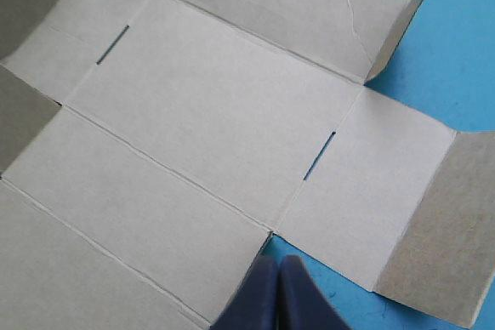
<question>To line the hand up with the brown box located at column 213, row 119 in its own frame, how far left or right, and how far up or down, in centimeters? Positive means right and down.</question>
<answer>-6.5, +3.0</answer>
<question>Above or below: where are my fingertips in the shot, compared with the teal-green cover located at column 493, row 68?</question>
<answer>Below</answer>
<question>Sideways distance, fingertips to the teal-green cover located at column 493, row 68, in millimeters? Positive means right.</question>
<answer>+227</answer>
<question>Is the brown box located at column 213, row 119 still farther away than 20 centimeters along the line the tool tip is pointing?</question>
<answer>Yes</answer>
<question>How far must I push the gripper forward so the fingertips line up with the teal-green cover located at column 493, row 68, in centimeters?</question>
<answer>34.7</answer>
